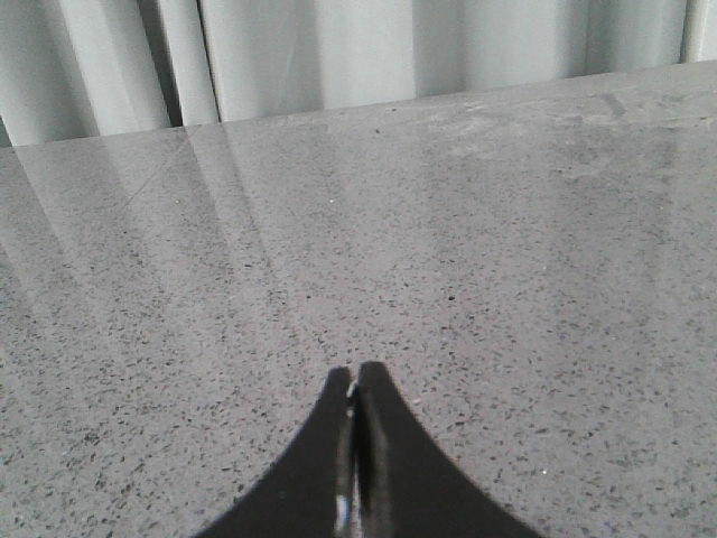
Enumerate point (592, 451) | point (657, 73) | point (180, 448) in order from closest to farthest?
point (592, 451)
point (180, 448)
point (657, 73)

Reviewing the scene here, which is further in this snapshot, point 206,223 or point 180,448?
point 206,223

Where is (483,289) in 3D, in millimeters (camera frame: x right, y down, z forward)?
(65, 17, 277)

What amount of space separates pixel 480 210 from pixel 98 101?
0.508 meters

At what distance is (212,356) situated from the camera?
25.8 centimetres

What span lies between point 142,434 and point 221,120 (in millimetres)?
497

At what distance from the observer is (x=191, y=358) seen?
0.259 metres

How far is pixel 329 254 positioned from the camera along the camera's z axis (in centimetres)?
33.0

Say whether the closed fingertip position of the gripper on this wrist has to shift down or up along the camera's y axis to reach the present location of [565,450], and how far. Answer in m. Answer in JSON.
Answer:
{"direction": "down", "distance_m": 0.034}

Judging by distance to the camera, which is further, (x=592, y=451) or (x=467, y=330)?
(x=467, y=330)

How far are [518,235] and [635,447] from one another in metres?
0.156

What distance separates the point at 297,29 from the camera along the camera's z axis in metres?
0.606

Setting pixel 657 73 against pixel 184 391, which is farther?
pixel 657 73

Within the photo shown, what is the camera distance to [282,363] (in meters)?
0.246

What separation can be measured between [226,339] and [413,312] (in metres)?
0.092

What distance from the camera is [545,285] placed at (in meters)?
0.274

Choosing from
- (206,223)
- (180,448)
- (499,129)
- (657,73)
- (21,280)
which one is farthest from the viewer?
(657,73)

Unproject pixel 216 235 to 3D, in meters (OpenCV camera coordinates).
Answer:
(-0.094, -0.014, 0.375)

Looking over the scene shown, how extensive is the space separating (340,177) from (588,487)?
0.314 metres

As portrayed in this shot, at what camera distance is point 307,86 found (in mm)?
638

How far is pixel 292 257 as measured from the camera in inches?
13.19

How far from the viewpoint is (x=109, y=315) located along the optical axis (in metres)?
0.302

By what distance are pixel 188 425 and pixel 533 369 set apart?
0.140 m

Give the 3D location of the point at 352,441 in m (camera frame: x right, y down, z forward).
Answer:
(0.000, 0.029, 0.085)

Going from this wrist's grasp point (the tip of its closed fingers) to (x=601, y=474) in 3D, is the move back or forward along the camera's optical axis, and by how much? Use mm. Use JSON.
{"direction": "forward", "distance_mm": 62}

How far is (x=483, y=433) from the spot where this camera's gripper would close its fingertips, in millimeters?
98

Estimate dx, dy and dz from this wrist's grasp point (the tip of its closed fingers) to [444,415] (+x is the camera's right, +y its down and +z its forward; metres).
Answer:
(0.031, 0.028, 0.092)
